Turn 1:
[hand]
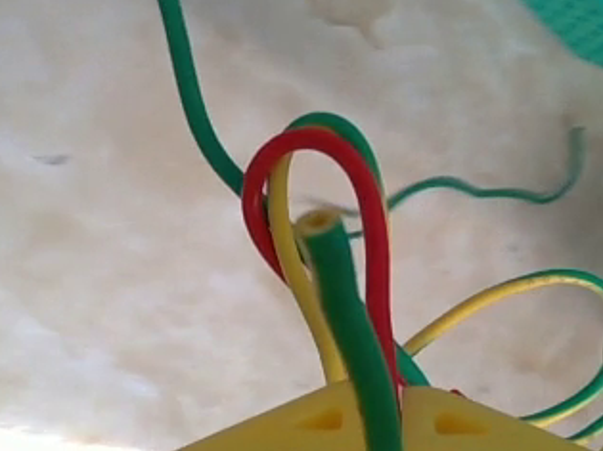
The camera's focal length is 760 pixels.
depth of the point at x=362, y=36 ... 29.9cm
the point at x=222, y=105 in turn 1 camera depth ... 27.4cm
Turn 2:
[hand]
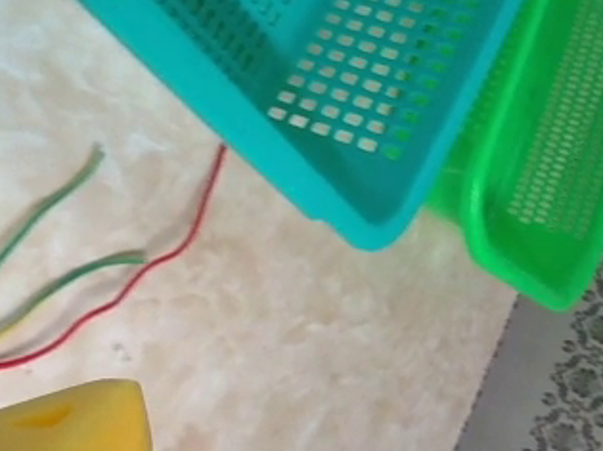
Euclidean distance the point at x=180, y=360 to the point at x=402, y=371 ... 24.5cm
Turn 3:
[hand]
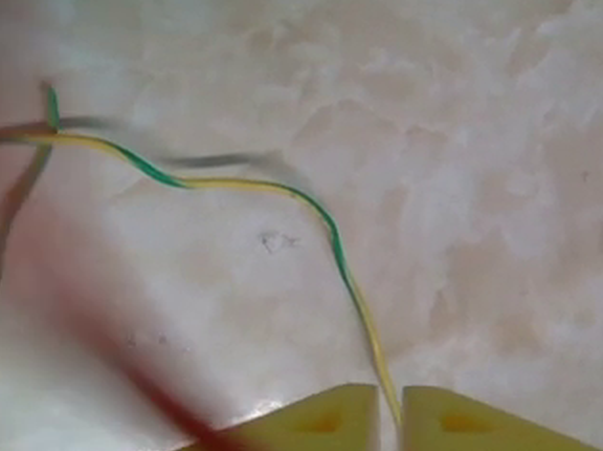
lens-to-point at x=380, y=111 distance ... 27.2cm
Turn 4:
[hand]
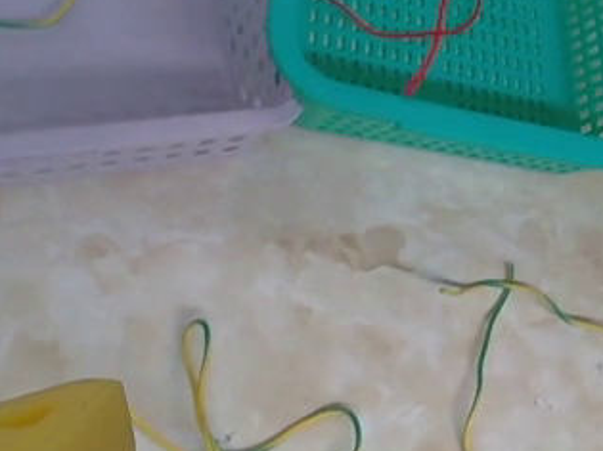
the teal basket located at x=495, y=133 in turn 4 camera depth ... 34.4cm
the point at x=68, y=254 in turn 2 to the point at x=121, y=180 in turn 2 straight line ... 4.0cm
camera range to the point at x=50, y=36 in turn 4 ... 40.1cm
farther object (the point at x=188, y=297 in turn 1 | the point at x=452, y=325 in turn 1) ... the point at x=452, y=325 in turn 1
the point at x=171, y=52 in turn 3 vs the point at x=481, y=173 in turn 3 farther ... the point at x=481, y=173 in turn 3
